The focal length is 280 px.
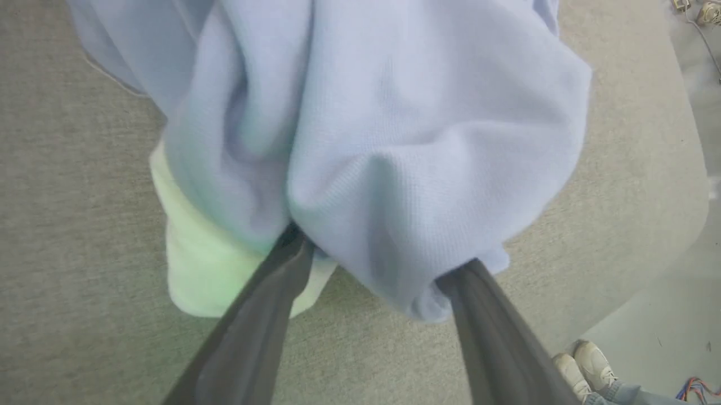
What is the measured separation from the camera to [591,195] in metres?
0.214

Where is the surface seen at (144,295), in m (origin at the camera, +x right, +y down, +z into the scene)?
(-0.082, 0.039, 0.100)

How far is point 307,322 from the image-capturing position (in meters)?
0.124

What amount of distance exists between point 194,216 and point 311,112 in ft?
0.190

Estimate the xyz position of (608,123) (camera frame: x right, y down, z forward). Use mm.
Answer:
(214, -58, 229)

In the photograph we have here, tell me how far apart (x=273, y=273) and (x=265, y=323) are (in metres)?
0.013

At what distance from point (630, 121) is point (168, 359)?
38.0cm

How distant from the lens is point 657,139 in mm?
270

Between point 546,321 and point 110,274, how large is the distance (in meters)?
0.252

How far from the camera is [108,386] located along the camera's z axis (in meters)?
0.095

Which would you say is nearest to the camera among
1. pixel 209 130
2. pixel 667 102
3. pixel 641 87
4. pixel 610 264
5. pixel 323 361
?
pixel 209 130

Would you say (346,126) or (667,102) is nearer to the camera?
(346,126)

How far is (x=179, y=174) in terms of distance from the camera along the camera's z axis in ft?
0.296

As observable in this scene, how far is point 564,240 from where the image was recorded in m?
0.199

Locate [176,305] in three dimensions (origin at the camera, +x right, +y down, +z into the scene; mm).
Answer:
(-72, 44, 104)

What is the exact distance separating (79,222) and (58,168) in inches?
0.81

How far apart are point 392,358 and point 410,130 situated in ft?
0.393

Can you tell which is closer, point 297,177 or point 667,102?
point 297,177

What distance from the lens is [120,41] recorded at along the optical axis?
9.7 centimetres

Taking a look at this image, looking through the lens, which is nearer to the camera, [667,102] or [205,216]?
[205,216]

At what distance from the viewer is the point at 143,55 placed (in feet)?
0.324

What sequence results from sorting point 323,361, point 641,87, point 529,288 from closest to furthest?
point 323,361, point 529,288, point 641,87

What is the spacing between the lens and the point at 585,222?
0.690 feet
